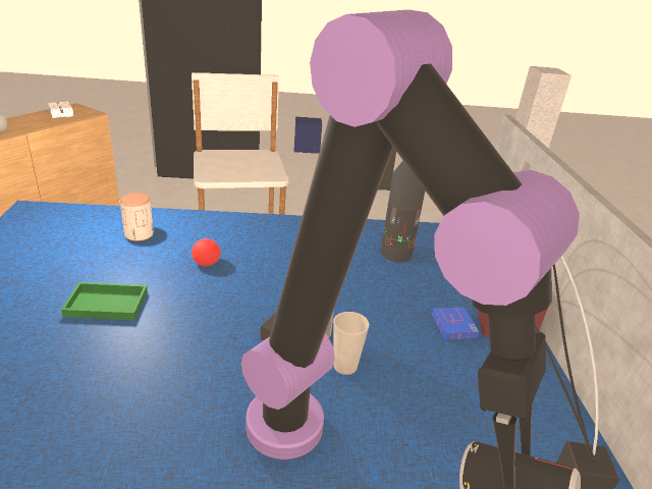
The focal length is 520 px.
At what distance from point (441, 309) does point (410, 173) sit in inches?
13.26

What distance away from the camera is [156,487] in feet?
2.571

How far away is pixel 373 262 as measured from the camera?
4.524 ft

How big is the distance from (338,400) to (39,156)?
1.374m

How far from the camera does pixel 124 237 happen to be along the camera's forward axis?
1.382 meters

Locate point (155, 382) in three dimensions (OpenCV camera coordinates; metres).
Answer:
(-0.316, 0.256, 0.960)

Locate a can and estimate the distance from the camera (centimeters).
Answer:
(137,216), 133.2 centimeters

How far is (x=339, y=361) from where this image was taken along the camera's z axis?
1001 millimetres

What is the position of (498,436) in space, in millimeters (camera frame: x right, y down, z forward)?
(179, 199, 538)

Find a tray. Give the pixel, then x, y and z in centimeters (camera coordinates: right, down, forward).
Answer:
(105,301), at (-48.8, 12.5, 114.6)

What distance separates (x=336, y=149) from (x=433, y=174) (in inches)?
4.54

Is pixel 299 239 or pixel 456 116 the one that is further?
pixel 299 239

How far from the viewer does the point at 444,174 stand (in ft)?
1.577

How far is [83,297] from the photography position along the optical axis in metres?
1.148

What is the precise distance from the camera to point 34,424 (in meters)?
0.861

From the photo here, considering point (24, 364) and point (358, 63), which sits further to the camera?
point (24, 364)

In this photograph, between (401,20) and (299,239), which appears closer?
(401,20)

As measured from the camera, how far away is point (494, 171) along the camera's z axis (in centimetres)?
47.4

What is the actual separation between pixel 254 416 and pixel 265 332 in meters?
0.226

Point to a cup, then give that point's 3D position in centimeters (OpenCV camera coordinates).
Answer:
(348, 341), at (4.3, 18.1, 96.3)

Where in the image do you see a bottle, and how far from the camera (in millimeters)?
[401,215], 1318 millimeters
